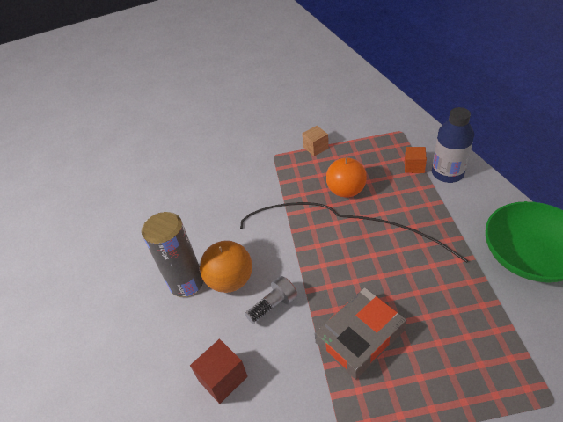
Input: camera to the box near [360, 332] distance pls
Output: around 592 mm
Input: If I'm looking through this camera, how far away is the block near [219, 370]?
Output: around 558 mm
Input: how far apart the box near [360, 332] and the bowl near [528, 240]
Output: around 299 mm
